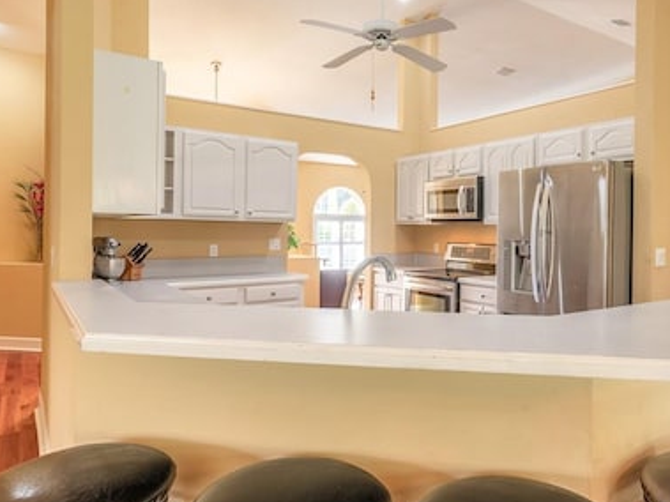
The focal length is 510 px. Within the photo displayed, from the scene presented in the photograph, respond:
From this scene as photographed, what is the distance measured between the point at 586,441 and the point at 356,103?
7755 millimetres

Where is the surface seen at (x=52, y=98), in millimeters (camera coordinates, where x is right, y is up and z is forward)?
(-1490, 826, 2892)

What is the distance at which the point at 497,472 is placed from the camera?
134cm

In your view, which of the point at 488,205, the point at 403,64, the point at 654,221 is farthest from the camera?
the point at 403,64

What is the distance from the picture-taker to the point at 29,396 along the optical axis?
13.6 ft

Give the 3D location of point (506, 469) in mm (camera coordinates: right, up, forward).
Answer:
(457, -573, 1337)

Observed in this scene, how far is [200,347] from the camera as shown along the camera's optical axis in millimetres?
1204

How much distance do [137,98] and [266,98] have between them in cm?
553

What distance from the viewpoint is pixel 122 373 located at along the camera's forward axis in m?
1.60

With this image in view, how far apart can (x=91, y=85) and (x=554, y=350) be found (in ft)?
8.32

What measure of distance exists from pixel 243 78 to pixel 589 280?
19.6ft

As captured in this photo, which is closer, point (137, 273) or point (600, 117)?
point (137, 273)

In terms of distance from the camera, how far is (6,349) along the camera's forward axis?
571 cm

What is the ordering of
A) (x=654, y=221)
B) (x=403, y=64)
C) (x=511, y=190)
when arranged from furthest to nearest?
(x=403, y=64) → (x=511, y=190) → (x=654, y=221)

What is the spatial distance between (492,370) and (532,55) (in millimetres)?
6057

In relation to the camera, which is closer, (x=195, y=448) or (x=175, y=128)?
(x=195, y=448)

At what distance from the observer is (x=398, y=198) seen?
5920mm

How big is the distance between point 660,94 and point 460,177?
2.32 meters

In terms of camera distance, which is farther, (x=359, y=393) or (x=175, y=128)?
(x=175, y=128)

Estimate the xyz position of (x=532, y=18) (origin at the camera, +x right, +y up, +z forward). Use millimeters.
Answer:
(2108, 2466, 5116)

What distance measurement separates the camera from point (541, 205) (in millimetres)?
3436

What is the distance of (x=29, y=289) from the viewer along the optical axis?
5.72m

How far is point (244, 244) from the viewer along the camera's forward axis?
4819mm
